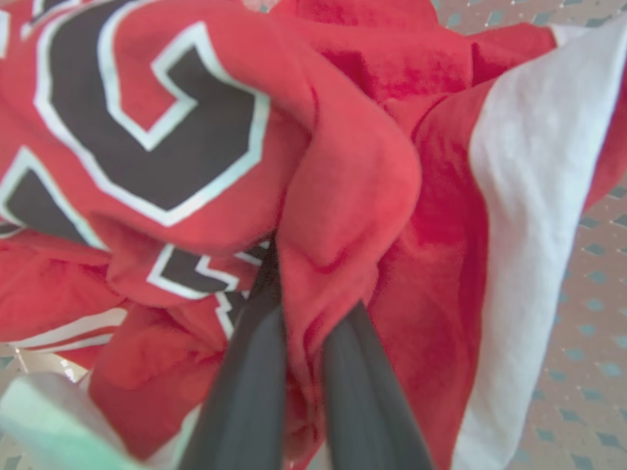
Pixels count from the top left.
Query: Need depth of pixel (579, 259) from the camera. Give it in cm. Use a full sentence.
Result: The range from the camera to pixel (579, 259) is 15.8 cm.
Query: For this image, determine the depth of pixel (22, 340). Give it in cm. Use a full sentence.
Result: Pixel (22, 340) has a depth from the camera of 13.7 cm.
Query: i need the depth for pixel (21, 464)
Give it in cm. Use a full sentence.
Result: In this image, the depth of pixel (21, 464) is roughly 14.7 cm.
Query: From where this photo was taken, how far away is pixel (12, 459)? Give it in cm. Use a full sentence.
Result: In this image, the depth of pixel (12, 459) is roughly 14.5 cm.
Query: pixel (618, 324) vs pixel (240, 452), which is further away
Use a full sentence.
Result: Between pixel (240, 452) and pixel (618, 324), the one that lies farther from the camera is pixel (618, 324).
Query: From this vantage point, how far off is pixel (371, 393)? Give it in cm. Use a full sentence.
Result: Pixel (371, 393) lies at roughly 6.2 cm from the camera.
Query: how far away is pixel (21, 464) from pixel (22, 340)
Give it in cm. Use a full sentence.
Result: The real-world distance between pixel (22, 340) and pixel (21, 464) is approximately 5.6 cm.
